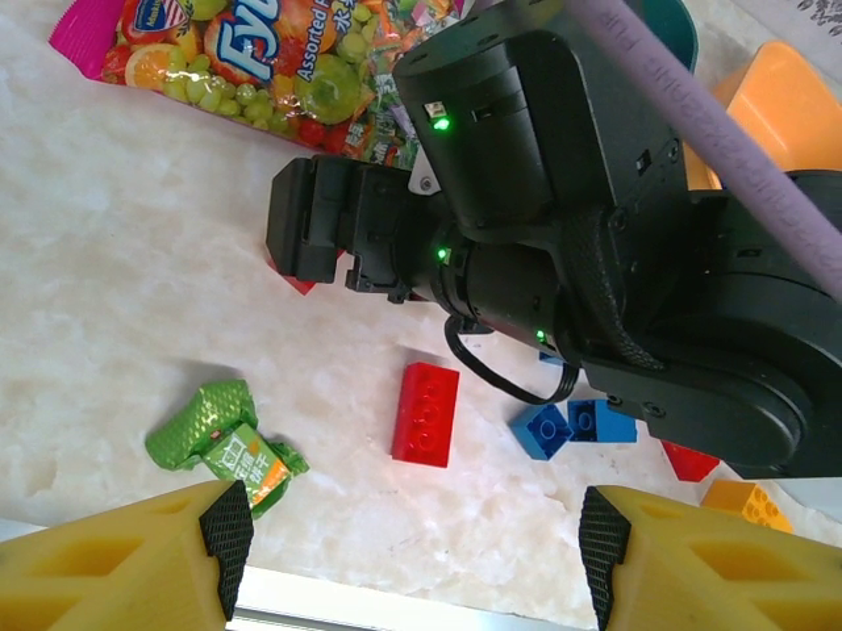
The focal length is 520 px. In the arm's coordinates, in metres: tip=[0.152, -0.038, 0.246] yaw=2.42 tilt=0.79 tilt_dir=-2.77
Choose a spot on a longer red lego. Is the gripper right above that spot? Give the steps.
Longer red lego: at (428, 391)
Spot straight below the gripper: (252, 460)
Error right in the picture ≈ 0.108 m
Error up in the picture ≈ 0.043 m
Picture right, in the arm's axes = (cos(yaw), sin(yaw)) = (cos(2.42), sin(2.42)) = (-0.751, 0.661)
Picture up, in the arm's axes = (-sin(yaw), cos(yaw)) = (-0.661, -0.751)
Move = error right × picture right + error up × picture up = 0.108 × (-0.751, 0.661) + 0.043 × (-0.661, -0.751) = (-0.110, 0.039) m
New position = tip + move = (0.152, -0.038) + (-0.110, 0.039) = (0.042, 0.001) m
Distance to move = √((-0.110)² + 0.039²) = 0.117 m
Lined up (within 0.02 m)? 0.117 ≥ 0.02, so no
